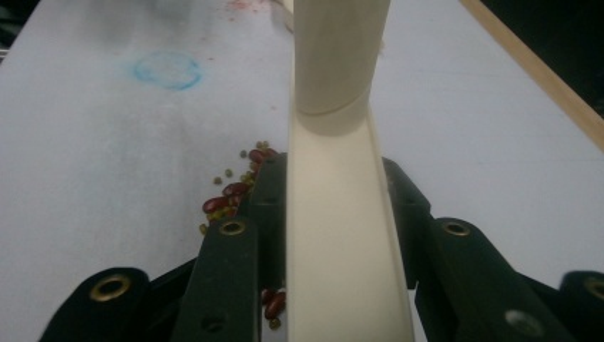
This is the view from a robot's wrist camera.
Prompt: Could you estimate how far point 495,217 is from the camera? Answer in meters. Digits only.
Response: 0.217

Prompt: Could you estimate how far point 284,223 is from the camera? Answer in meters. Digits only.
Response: 0.081

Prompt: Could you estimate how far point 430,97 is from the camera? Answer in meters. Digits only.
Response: 0.290

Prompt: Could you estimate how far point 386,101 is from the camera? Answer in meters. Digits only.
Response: 0.271

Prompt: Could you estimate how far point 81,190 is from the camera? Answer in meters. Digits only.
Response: 0.166

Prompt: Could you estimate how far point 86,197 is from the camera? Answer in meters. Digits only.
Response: 0.164

